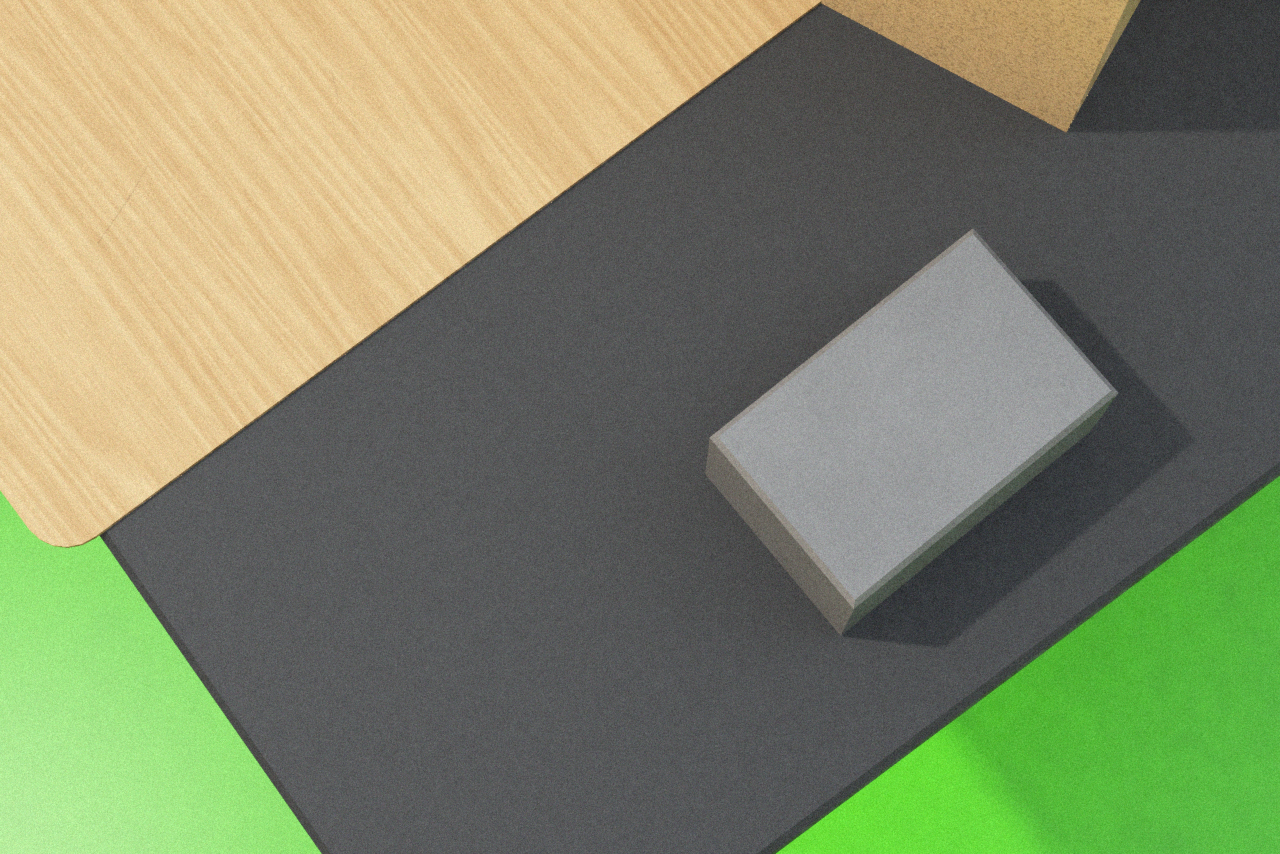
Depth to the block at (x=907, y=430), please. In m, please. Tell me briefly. The distance between the lens and the block at (x=907, y=430) is 0.58 m.
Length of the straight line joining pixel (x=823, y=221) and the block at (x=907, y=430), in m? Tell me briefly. Measured point to point, pixel (x=823, y=221) and the block at (x=907, y=430) are 0.08 m apart.
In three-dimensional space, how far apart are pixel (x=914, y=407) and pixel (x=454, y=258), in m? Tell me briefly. Going straight from pixel (x=914, y=407) to pixel (x=454, y=258) covers 0.12 m.
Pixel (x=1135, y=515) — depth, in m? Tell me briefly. Along the camera's viewing axis, pixel (x=1135, y=515) is 0.62 m out.
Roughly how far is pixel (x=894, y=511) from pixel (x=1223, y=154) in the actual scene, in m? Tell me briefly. The vector from pixel (x=894, y=511) to pixel (x=1223, y=154) has a length of 0.14 m.
